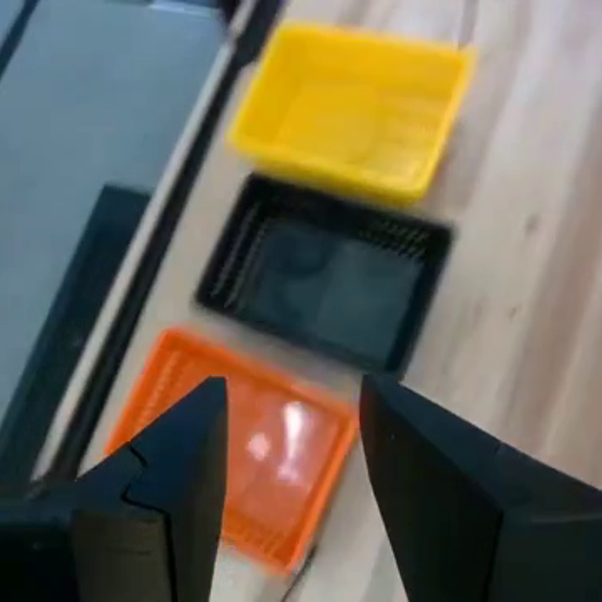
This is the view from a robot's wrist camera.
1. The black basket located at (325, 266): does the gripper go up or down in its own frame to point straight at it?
Down
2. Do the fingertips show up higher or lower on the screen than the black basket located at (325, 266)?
Lower
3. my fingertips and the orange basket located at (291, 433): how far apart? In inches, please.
Approximately 12.3 inches
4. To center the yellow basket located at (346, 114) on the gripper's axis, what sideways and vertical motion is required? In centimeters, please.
Right 7.8 centimeters, then up 5.2 centimeters
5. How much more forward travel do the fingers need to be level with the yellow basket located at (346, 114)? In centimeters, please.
Approximately 39.7 centimeters
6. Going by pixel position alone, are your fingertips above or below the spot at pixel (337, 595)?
Above
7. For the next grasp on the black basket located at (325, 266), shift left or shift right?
Right
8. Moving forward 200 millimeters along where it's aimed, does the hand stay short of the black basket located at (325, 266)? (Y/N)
Y
